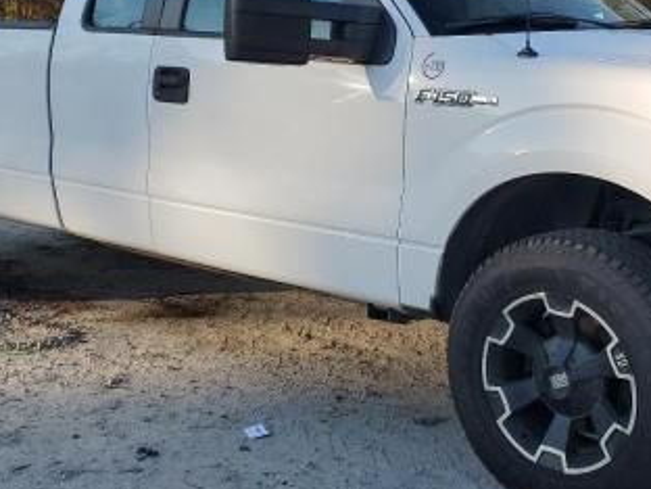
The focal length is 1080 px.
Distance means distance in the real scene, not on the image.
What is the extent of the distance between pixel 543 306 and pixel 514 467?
506 mm

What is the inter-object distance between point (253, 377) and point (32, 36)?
1.91 meters

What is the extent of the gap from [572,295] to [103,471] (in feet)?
5.44

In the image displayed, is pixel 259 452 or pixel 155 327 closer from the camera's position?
pixel 259 452

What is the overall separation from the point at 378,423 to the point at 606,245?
1346mm

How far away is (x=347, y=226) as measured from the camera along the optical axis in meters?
3.84

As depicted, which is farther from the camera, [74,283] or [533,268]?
[74,283]

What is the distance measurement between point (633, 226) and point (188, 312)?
282 centimetres

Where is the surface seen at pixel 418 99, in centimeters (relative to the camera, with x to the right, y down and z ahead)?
(31, -48, 357)

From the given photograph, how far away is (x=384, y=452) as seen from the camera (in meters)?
3.79

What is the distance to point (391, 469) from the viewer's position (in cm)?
364

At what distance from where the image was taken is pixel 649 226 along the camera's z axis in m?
3.33

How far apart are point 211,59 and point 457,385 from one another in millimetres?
1639

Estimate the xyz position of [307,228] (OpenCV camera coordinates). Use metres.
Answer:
(-0.06, -0.06, 3.96)

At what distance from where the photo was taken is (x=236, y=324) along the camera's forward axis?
544 centimetres

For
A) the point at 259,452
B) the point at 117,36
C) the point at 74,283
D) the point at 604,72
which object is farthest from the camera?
the point at 74,283

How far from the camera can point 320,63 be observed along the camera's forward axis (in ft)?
12.6

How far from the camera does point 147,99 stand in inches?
176

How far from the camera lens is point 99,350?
501cm

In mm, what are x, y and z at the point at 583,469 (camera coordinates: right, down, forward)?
(757, 660, 3123)

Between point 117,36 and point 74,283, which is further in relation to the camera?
point 74,283

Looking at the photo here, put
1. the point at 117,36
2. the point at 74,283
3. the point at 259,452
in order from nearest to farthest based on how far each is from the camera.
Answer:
the point at 259,452 → the point at 117,36 → the point at 74,283

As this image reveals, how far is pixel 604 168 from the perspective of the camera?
3.07 meters
